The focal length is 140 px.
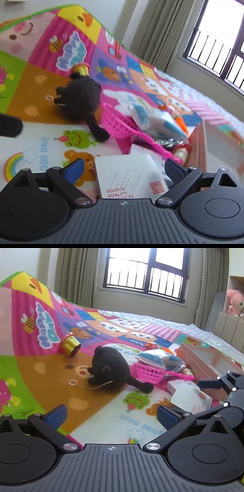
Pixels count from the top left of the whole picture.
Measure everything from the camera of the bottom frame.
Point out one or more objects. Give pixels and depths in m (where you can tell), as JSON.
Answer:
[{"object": "window", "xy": [145, 276]}, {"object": "black plush toy", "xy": [109, 367], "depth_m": 0.237}, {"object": "colourful play mat", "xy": [8, 364], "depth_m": 0.192}, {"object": "pink open box", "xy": [210, 364]}, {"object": "gold cup", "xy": [70, 344], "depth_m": 0.329}]

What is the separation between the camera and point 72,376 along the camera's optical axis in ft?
0.92

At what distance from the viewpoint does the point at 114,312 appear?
120.3cm

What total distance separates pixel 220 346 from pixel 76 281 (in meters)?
1.89

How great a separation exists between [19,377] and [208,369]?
394 millimetres

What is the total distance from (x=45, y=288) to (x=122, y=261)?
1907 mm

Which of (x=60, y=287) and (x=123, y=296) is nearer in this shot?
(x=60, y=287)

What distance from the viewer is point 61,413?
0.383ft

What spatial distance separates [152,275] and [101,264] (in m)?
0.82

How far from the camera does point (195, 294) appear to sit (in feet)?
6.32

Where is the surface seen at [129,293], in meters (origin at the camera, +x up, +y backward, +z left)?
(1.153, -1.925, -0.126)

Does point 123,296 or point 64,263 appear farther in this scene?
point 123,296

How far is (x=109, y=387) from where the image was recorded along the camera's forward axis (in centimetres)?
26.0

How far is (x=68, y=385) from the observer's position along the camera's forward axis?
253 millimetres

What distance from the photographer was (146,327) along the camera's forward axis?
0.74 m

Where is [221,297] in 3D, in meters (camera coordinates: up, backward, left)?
(1.154, -1.602, -1.612)

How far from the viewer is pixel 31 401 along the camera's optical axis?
187 millimetres
